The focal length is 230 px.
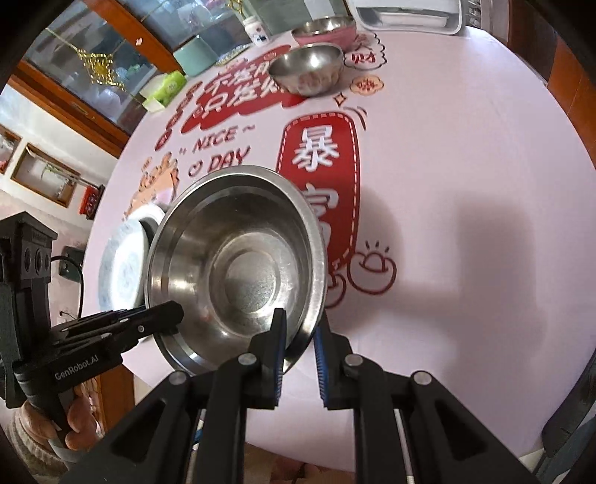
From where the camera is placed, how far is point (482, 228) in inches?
6.26

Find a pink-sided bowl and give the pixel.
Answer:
[324,31]

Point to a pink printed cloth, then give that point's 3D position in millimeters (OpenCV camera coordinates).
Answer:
[447,185], at (145, -69, 180)

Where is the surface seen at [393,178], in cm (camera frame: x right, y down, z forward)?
(9.3, -7.7, 20.2)

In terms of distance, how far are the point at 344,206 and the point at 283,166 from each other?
93 millimetres

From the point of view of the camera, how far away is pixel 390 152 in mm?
210

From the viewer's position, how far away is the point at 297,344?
0.354ft

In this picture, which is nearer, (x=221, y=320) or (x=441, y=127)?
(x=221, y=320)

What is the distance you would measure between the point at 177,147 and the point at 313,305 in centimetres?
42.5

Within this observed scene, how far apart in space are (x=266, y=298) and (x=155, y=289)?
9.5 centimetres

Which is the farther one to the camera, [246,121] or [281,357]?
[246,121]

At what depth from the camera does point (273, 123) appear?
11.06 inches

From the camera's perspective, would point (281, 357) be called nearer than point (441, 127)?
Yes

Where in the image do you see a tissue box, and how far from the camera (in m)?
(163, 89), 0.453 m

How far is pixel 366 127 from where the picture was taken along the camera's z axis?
228 mm

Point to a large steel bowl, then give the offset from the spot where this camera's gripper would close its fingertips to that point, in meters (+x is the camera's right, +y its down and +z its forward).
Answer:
(238, 271), offset (-0.050, -0.024, 0.051)

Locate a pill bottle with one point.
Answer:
(257, 29)

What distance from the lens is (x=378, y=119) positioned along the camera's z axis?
226 millimetres

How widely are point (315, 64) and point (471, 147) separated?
0.240 meters

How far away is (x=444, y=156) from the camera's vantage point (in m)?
0.187

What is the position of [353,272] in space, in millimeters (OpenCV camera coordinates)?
(47, 14, 193)

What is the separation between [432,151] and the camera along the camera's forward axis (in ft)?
0.633

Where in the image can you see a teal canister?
(196, 56)
